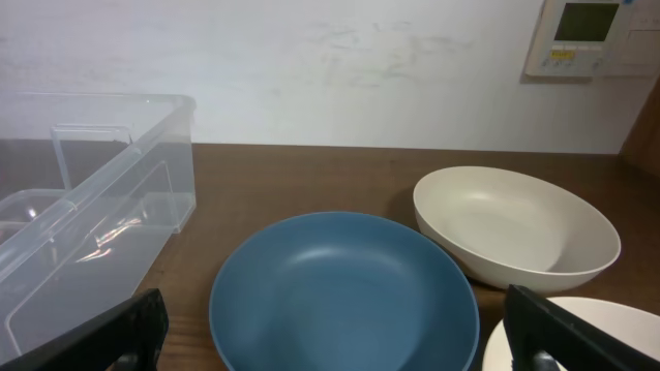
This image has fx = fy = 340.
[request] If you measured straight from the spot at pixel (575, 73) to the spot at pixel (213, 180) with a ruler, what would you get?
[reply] ~615 mm
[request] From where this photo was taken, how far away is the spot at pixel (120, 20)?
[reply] ~535 mm
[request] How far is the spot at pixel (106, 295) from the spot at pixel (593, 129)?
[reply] ~776 mm
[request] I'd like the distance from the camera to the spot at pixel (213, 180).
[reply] ~500 mm
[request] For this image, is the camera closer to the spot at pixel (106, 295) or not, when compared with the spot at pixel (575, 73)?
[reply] Yes
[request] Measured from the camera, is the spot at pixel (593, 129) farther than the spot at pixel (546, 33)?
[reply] Yes
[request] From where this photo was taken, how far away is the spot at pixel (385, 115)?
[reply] ~607 mm
